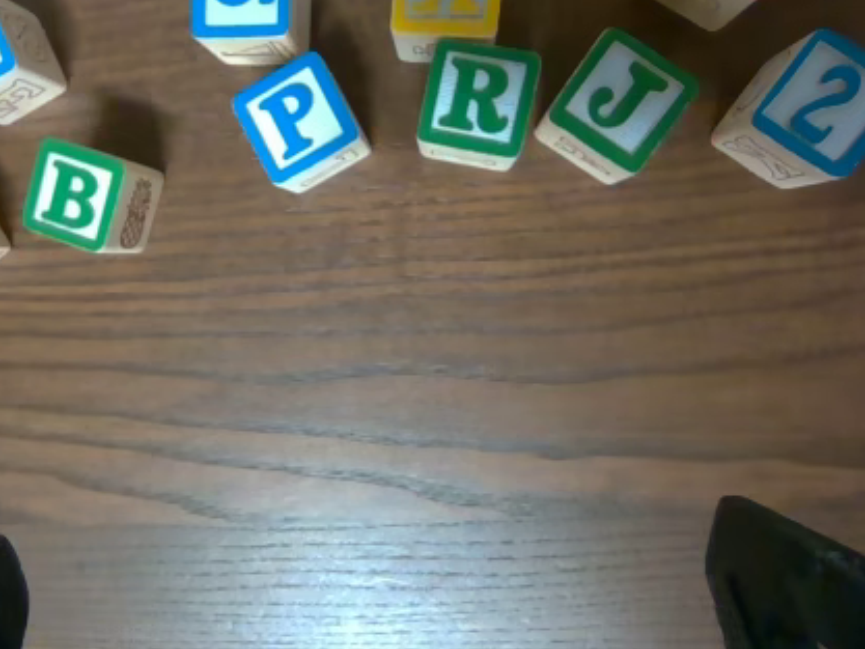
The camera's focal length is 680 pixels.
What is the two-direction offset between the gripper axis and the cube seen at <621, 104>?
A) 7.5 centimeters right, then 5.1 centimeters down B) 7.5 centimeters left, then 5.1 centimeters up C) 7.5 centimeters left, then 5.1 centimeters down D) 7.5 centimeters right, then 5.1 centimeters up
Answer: D) 7.5 centimeters right, then 5.1 centimeters up
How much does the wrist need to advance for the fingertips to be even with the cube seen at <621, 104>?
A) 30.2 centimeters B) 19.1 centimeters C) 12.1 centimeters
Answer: C) 12.1 centimeters
